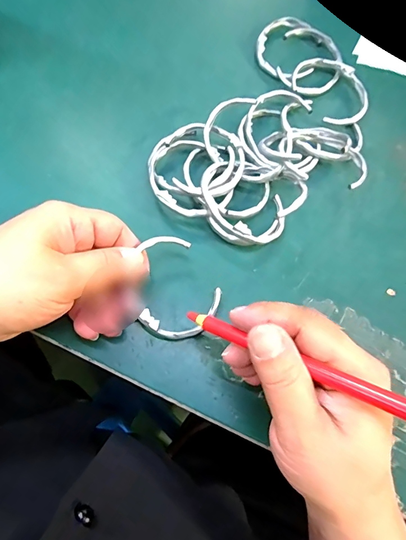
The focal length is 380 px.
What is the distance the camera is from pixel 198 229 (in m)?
0.279

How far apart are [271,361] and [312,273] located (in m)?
0.117

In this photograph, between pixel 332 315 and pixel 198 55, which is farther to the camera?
pixel 198 55

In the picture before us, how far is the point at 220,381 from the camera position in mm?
244

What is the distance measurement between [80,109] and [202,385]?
0.775ft

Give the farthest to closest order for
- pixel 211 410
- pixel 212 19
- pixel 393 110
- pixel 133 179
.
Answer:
pixel 212 19
pixel 393 110
pixel 133 179
pixel 211 410

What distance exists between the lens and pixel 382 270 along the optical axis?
0.894 feet

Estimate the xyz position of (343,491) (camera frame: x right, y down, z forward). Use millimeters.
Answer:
(62, 99, 169)

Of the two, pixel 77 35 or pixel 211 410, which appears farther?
pixel 77 35

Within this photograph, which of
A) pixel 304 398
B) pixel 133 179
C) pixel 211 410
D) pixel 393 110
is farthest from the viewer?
pixel 393 110

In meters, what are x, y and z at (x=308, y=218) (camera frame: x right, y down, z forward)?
(0.079, -0.039, 0.282)

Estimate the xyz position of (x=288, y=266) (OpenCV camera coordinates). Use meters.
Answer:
(0.061, -0.002, 0.270)

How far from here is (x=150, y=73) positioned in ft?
1.063

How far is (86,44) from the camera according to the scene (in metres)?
0.333

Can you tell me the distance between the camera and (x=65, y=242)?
8.23 inches

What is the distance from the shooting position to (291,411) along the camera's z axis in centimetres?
16.9

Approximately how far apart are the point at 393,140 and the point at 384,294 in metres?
0.133

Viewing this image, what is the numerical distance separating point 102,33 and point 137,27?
0.032 meters

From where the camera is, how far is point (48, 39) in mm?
328

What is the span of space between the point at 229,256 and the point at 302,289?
0.056 m

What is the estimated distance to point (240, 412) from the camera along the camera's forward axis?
9.38 inches

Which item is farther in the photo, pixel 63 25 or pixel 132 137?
pixel 63 25

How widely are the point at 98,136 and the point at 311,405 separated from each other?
0.251 m
